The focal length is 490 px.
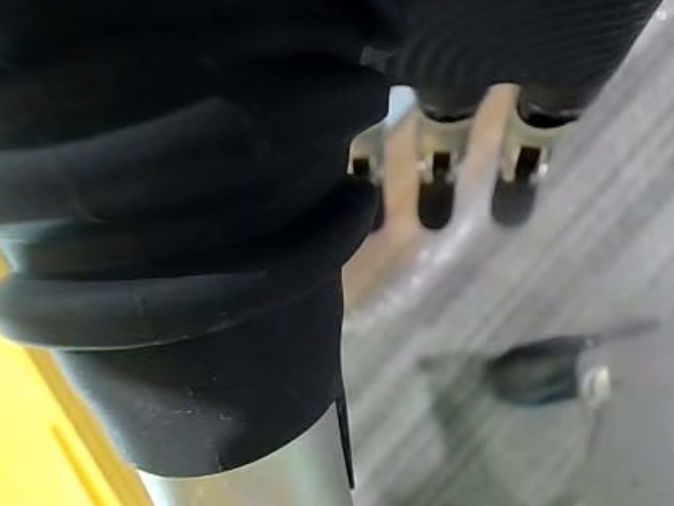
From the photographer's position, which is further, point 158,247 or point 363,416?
point 363,416

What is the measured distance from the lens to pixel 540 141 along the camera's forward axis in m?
0.17

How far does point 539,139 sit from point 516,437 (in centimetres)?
40.9

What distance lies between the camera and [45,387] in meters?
0.45

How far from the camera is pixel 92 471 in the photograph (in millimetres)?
417

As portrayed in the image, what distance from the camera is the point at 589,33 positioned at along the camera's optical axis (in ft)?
0.26

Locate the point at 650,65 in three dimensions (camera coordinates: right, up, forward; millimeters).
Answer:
(338, 202, 514)

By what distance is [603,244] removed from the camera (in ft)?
1.61

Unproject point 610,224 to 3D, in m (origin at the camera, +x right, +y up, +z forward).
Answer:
(0.285, 0.029, 0.494)

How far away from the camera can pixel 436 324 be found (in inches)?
21.06

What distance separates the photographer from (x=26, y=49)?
1.66 inches

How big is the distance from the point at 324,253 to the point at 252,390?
0.80 inches

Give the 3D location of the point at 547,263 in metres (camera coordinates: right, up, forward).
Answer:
(0.225, -0.012, 0.508)

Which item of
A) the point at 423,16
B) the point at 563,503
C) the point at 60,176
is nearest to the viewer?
the point at 60,176

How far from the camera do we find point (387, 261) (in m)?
0.57

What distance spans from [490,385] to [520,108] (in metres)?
0.44

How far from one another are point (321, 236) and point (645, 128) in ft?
1.85

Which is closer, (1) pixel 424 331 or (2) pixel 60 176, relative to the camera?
(2) pixel 60 176

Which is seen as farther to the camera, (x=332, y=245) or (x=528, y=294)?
(x=528, y=294)

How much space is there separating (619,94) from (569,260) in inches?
7.53

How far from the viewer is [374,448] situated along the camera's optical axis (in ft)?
1.73

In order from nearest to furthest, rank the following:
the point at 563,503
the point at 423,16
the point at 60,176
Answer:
the point at 60,176, the point at 423,16, the point at 563,503

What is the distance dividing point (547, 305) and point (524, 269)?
0.145ft
